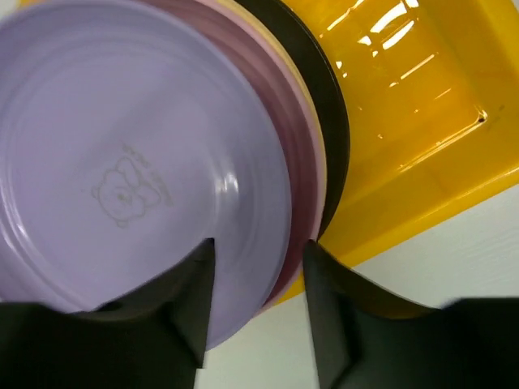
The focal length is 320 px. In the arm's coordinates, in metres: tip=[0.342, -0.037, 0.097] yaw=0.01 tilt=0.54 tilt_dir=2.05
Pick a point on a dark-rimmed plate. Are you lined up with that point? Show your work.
Dark-rimmed plate: pixel (331, 98)
Spot straight below the gripper: (261, 241)
Offset right in the picture ≈ 0.025 m
Offset up in the picture ≈ 0.061 m
Picture right, in the arm's axes = (cos(yaw), sin(yaw)) = (cos(0.01), sin(0.01)) = (1.000, 0.010)
Picture up, in the arm's axes = (-sin(yaw), cos(yaw)) = (-0.010, 1.000)
Move = offset right × picture right + offset up × picture up = 0.025 × (1.000, 0.010) + 0.061 × (-0.010, 1.000) = (0.024, 0.061) m
Goal = tip + move = (0.342, -0.037) + (0.024, 0.061) = (0.366, 0.024) m
Distance to move = √(0.024² + 0.061²) = 0.066 m
Lined up (within 0.02 m)? 0.066 ≥ 0.02, so no
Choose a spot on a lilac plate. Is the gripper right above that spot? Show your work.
Lilac plate: pixel (138, 154)
Spot straight below the gripper: (261, 241)
Offset right in the picture ≈ -0.063 m
Offset up in the picture ≈ 0.038 m
Picture right, in the arm's axes = (cos(yaw), sin(yaw)) = (cos(0.01), sin(0.01)) = (1.000, 0.010)
Picture up, in the arm's axes = (-sin(yaw), cos(yaw)) = (-0.010, 1.000)
Move = offset right × picture right + offset up × picture up = -0.063 × (1.000, 0.010) + 0.038 × (-0.010, 1.000) = (-0.063, 0.037) m
Goal = tip + move = (0.342, -0.037) + (-0.063, 0.037) = (0.279, 0.000) m
Distance to move = √((-0.063)² + 0.037²) = 0.073 m
Lined up (within 0.02 m)? 0.073 ≥ 0.02, so no
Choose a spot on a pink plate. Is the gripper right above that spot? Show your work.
Pink plate: pixel (298, 186)
Spot straight below the gripper: (261, 241)
Offset right in the picture ≈ 0.014 m
Offset up in the picture ≈ 0.022 m
Picture right, in the arm's axes = (cos(yaw), sin(yaw)) = (cos(0.01), sin(0.01)) = (1.000, 0.010)
Picture up, in the arm's axes = (-sin(yaw), cos(yaw)) = (-0.010, 1.000)
Move = offset right × picture right + offset up × picture up = 0.014 × (1.000, 0.010) + 0.022 × (-0.010, 1.000) = (0.014, 0.022) m
Goal = tip + move = (0.342, -0.037) + (0.014, 0.022) = (0.356, -0.015) m
Distance to move = √(0.014² + 0.022²) = 0.026 m
Lined up (within 0.02 m)? 0.026 ≥ 0.02, so no
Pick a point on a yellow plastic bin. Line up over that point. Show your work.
Yellow plastic bin: pixel (422, 105)
Spot straight below the gripper: (261, 241)
Offset right in the picture ≈ 0.082 m
Offset up in the picture ≈ 0.054 m
Picture right, in the arm's axes = (cos(yaw), sin(yaw)) = (cos(0.01), sin(0.01)) = (1.000, 0.010)
Picture up, in the arm's axes = (-sin(yaw), cos(yaw)) = (-0.010, 1.000)
Move = offset right × picture right + offset up × picture up = 0.082 × (1.000, 0.010) + 0.054 × (-0.010, 1.000) = (0.081, 0.055) m
Goal = tip + move = (0.342, -0.037) + (0.081, 0.055) = (0.423, 0.018) m
Distance to move = √(0.081² + 0.055²) = 0.098 m
Lined up to begin with (within 0.02 m)? 0.098 ≥ 0.02, so no
